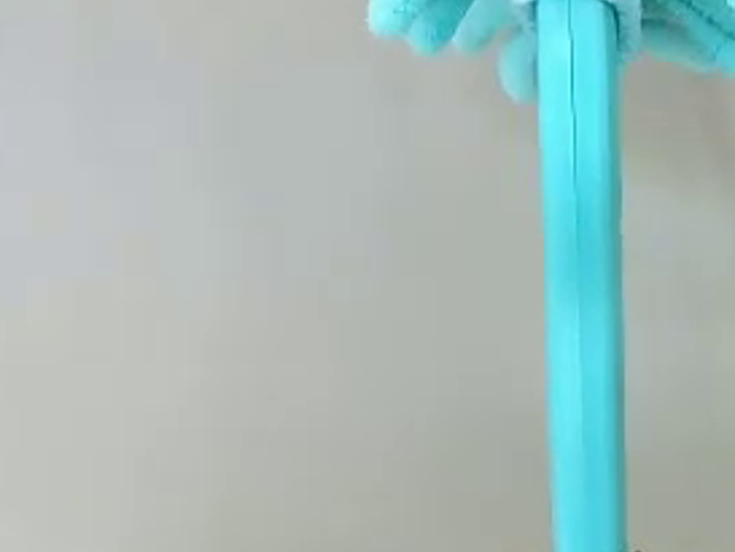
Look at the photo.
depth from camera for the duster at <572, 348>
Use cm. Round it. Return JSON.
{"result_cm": 11}
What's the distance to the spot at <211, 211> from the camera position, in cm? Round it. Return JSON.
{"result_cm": 45}
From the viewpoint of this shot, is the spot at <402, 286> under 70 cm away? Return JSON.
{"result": true}
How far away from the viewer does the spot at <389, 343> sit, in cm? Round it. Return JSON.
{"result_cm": 41}
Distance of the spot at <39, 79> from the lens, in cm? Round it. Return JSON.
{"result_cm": 50}
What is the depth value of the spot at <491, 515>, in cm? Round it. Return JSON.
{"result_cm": 39}
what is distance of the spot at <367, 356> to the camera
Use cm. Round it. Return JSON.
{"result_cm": 42}
